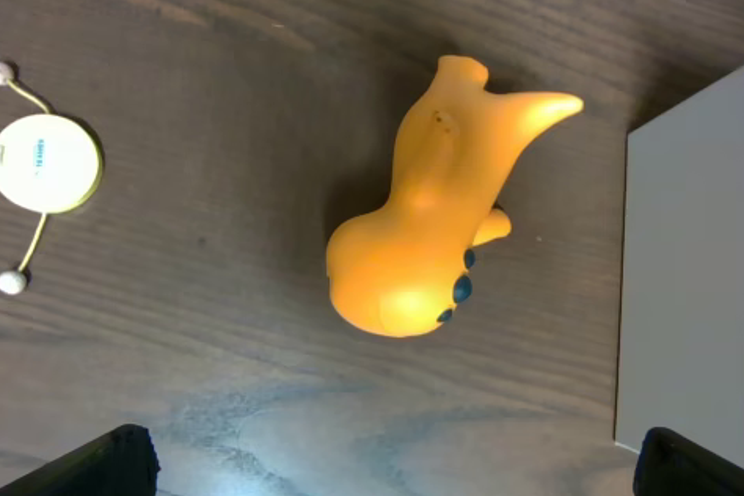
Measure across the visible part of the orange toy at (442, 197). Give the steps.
Physical span: about 12.8 cm
Opposite edges: (363, 328), (505, 95)
Span in the image = sqrt((505 - 363)^2 + (328 - 95)^2) = 273 px
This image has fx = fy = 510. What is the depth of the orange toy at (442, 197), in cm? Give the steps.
Distance from the camera = focal length * physical span / span in the image = 510 * 12.8 / 273 = 23.9 cm
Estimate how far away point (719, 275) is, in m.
0.223
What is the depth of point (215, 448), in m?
0.266
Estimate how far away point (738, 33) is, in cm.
32.6
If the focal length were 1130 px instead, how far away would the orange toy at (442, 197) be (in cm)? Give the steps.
Distance from the camera = focal length * physical span / span in the image = 1130 * 12.8 / 273 = 53.0 cm
